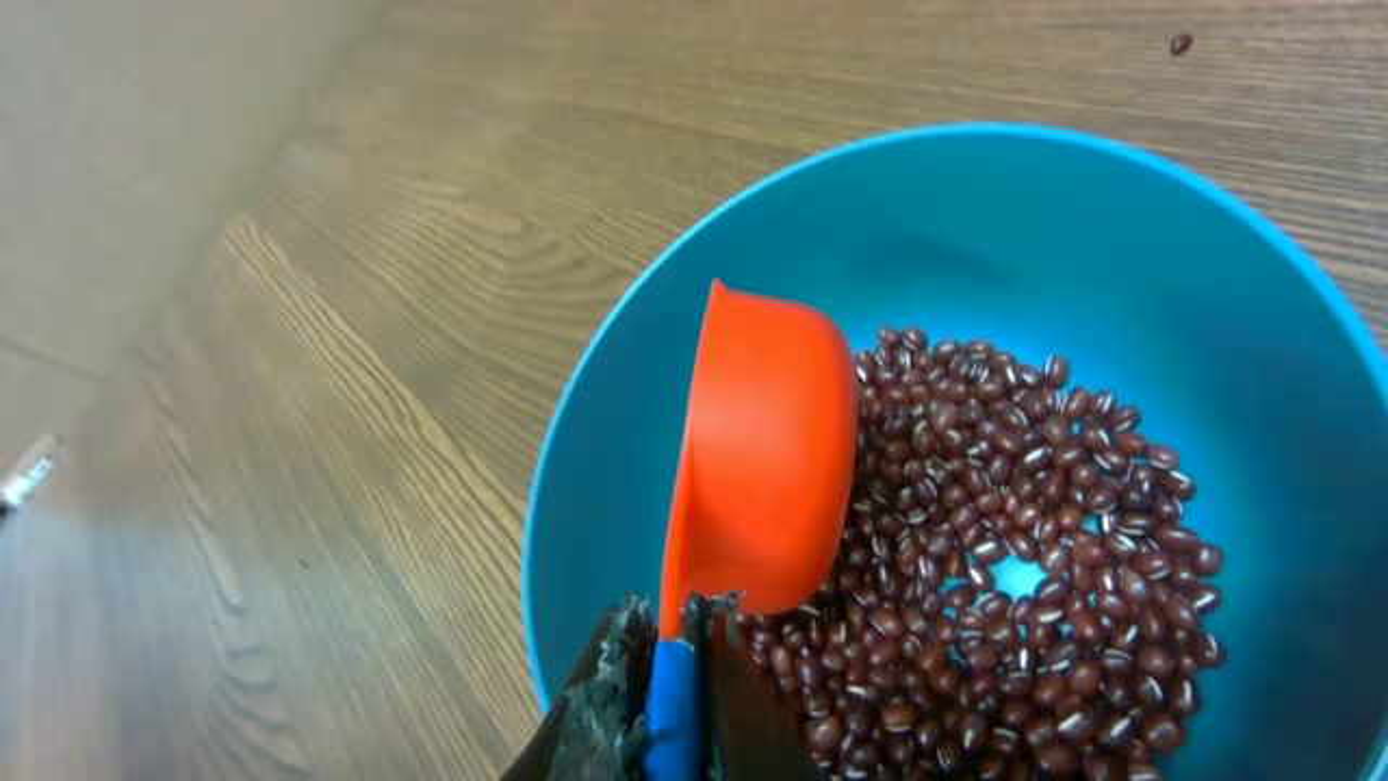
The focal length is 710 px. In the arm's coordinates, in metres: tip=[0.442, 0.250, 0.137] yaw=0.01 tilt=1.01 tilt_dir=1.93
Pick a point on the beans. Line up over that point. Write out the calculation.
Beans: at (1042, 586)
Where the gripper would land: (868, 696)
Error right in the image ≈ 0.040 m
Error up in the image ≈ 0.023 m
Image right, in the arm's axes = (cos(yaw), sin(yaw)) = (cos(0.01), sin(0.01)) = (1.000, 0.010)
Image up, in the arm's axes = (-sin(yaw), cos(yaw)) = (-0.010, 1.000)
Move = error right × image right + error up × image up = 0.040 × (1.000, 0.010) + 0.023 × (-0.010, 1.000) = (0.040, 0.023) m
New position = tip + move = (0.442, 0.250) + (0.040, 0.023) = (0.482, 0.273) m
Length of the move = √(0.040² + 0.023²) = 0.046 m
Lined up before the move (within 0.02 m)? 0.046 ≥ 0.02, so no
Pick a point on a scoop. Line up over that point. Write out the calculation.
Scoop: at (757, 454)
Where the gripper would land: (868, 696)
Error right in the image ≈ 0.008 m (measured in the arm's xy plane; from this camera angle, the point appears left of the landing spot)
Error up in the image ≈ 0.030 m
Image right, in the arm's axes = (cos(yaw), sin(yaw)) = (cos(0.01), sin(0.01)) = (1.000, 0.010)
Image up, in the arm's axes = (-sin(yaw), cos(yaw)) = (-0.010, 1.000)
Move = error right × image right + error up × image up = 0.008 × (1.000, 0.010) + 0.030 × (-0.010, 1.000) = (0.008, 0.030) m
New position = tip + move = (0.442, 0.250) + (0.008, 0.030) = (0.450, 0.280) m
Length of the move = √(0.008² + 0.030²) = 0.031 m
Lined up before the move (within 0.02 m)? 0.031 ≥ 0.02, so no
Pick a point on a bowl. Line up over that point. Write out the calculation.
Bowl: at (619, 380)
Where the gripper would land: (868, 696)
Error right in the image ≈ -0.053 m
Error up in the image ≈ 0.082 m
Image right, in the arm's axes = (cos(yaw), sin(yaw)) = (cos(0.01), sin(0.01)) = (1.000, 0.010)
Image up, in the arm's axes = (-sin(yaw), cos(yaw)) = (-0.010, 1.000)
Move = error right × image right + error up × image up = -0.053 × (1.000, 0.010) + 0.082 × (-0.010, 1.000) = (-0.054, 0.081) m
New position = tip + move = (0.442, 0.250) + (-0.054, 0.081) = (0.388, 0.331) m
Length of the move = √((-0.054)² + 0.081²) = 0.097 m
Lined up before the move (within 0.02 m)? 0.097 ≥ 0.02, so no
